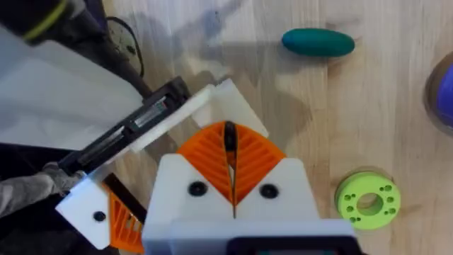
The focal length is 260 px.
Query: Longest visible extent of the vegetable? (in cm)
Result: 8.9 cm
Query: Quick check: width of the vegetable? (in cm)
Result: 3.3 cm
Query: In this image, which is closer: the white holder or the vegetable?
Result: The white holder
